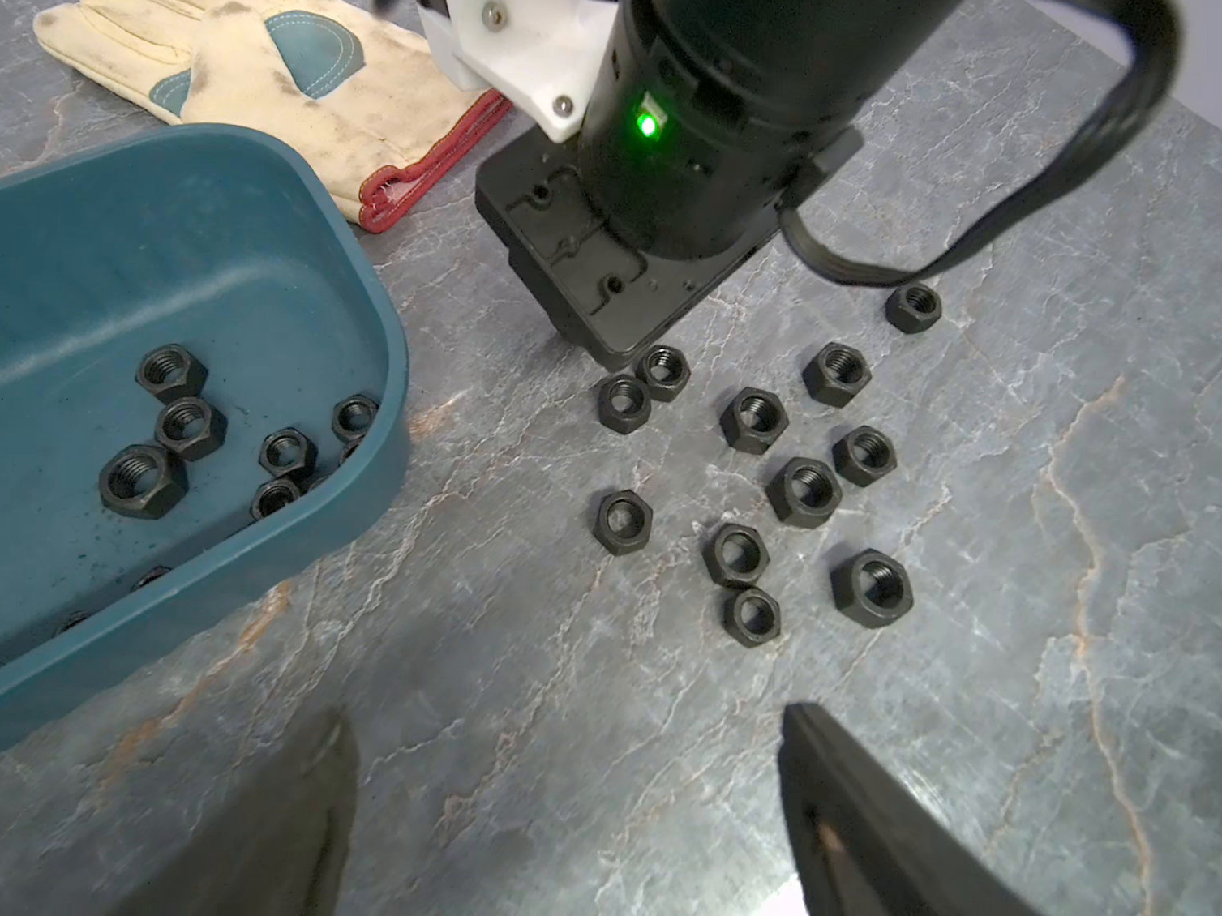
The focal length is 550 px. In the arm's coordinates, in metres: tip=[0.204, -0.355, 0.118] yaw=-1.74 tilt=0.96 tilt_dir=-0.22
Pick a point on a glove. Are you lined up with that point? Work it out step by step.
Glove: at (255, 53)
Where the gripper would land if it went straight down: (539, 733)
Offset right in the picture ≈ -0.162 m
Offset up in the picture ≈ 0.307 m
Picture right, in the arm's axes = (cos(yaw), sin(yaw)) = (cos(-1.74), sin(-1.74)) = (-0.168, -0.986)
Picture up, in the arm's axes = (-sin(yaw), cos(yaw)) = (0.986, -0.168)
Move = offset right × picture right + offset up × picture up = -0.162 × (-0.168, -0.986) + 0.307 × (0.986, -0.168) = (0.330, 0.108) m
New position = tip + move = (0.204, -0.355) + (0.330, 0.108) = (0.534, -0.247) m
Length of the move = √(0.330² + 0.108²) = 0.347 m
Lined up (within 0.02 m)? 0.347 ≥ 0.02, so no
